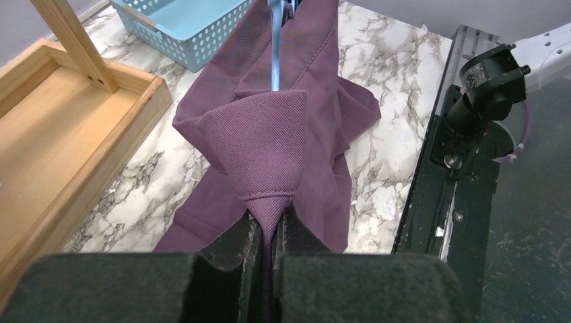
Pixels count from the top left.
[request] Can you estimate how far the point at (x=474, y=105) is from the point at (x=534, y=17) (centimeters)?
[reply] approximately 37.7 cm
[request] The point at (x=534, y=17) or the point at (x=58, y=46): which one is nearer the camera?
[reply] the point at (x=58, y=46)
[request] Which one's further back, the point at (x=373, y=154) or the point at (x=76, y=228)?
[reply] the point at (x=373, y=154)
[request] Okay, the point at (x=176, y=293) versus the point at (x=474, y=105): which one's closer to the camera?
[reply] the point at (x=176, y=293)
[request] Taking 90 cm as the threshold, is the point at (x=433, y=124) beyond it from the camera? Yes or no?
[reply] no
